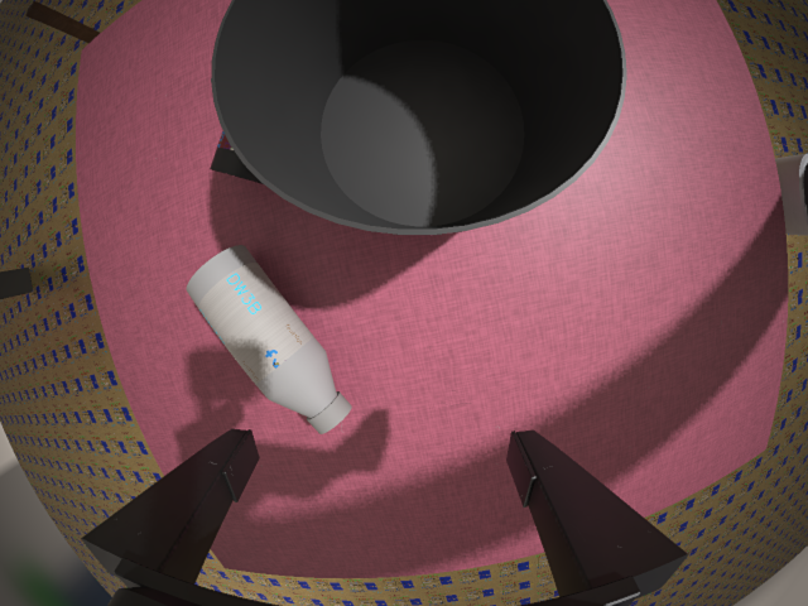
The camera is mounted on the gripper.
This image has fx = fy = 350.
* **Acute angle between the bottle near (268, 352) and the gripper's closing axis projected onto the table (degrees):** 53
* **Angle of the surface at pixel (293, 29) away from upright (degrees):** 1
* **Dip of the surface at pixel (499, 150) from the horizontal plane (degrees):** 0
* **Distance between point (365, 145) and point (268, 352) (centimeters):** 15
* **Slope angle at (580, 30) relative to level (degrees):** 90
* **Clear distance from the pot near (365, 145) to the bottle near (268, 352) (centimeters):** 7
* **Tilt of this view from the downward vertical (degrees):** 11
